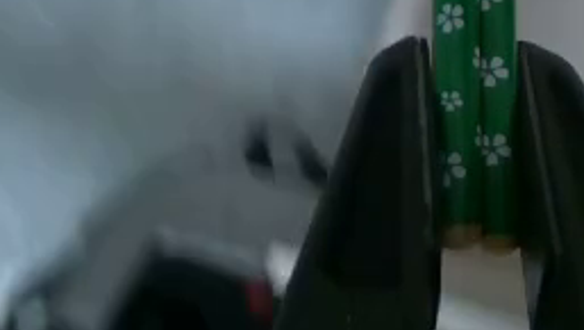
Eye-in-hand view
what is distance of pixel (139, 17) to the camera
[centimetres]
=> 112.3
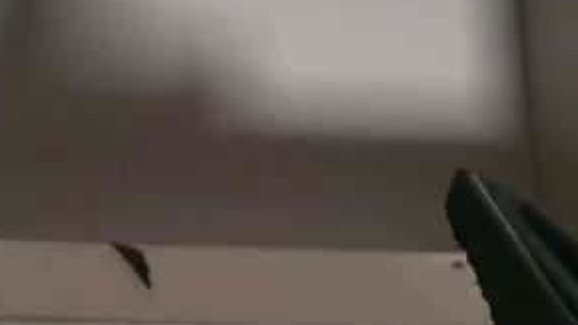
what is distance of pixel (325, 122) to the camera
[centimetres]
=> 32.1
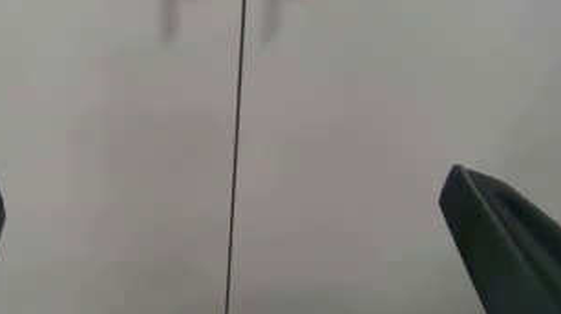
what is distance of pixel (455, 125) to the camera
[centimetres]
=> 56.6
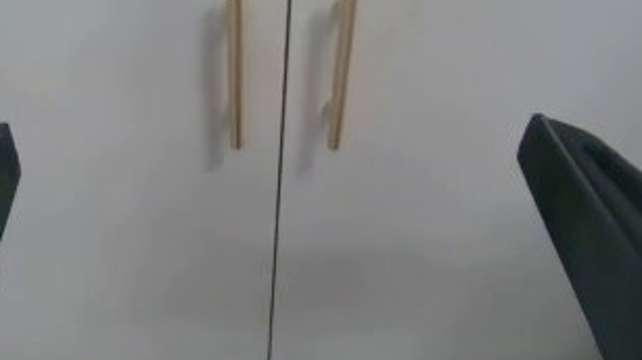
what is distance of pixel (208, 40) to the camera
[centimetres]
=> 50.3
